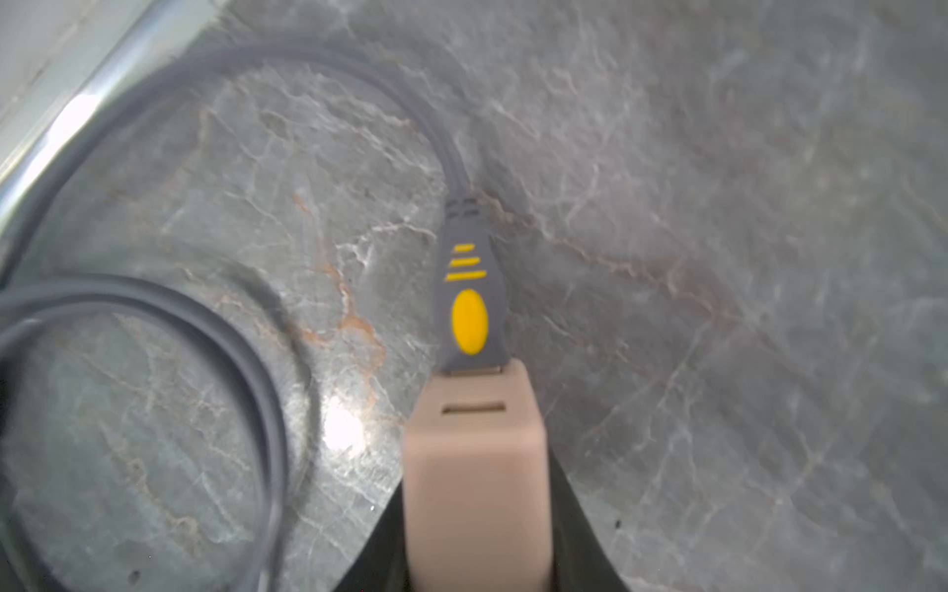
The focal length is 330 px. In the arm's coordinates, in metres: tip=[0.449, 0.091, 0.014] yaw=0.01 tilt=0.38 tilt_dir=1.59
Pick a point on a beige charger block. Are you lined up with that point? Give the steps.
Beige charger block: at (475, 486)
Spot straight below the gripper: (479, 471)
Gap right in the image: about 0.000 m
Gap up in the image: about 0.023 m (measured in the arm's xy plane; from this camera angle, the point appears below the landing spot)
Image right, in the arm's axes = (cos(yaw), sin(yaw)) = (cos(0.01), sin(0.01)) = (1.000, 0.010)
Image up, in the arm's axes = (-sin(yaw), cos(yaw)) = (-0.010, 1.000)
Move = gap right * image right + gap up * image up = 0.000 * (1.000, 0.010) + 0.023 * (-0.010, 1.000) = (0.000, 0.023) m
Target = tip + move = (0.449, 0.091) + (0.000, 0.023) = (0.449, 0.114) m
Distance to move = sqrt(0.000^2 + 0.023^2) = 0.023 m
Lined up (within 0.02 m)? 0.023 >= 0.02, so no
